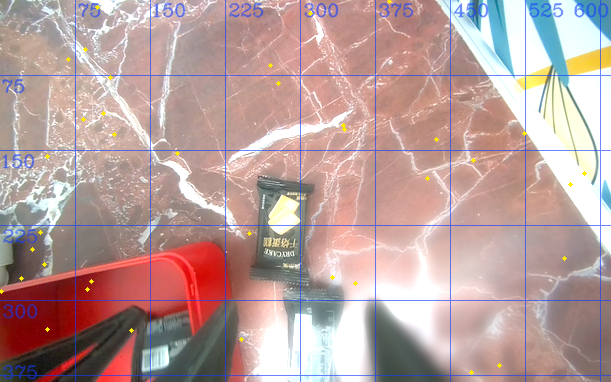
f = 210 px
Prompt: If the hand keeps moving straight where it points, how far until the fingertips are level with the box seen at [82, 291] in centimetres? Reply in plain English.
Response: Only counting the approach direction, the box seen at [82, 291] is forward of the fingertip plane by 8.9 centimetres.

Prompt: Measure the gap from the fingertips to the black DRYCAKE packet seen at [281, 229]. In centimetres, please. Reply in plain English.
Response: The gap from the gripper tips to the black DRYCAKE packet seen at [281, 229] is around 10.2 centimetres.

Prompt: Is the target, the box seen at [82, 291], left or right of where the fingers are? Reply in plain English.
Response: To line up with the box seen at [82, 291], the gripper must shift left.

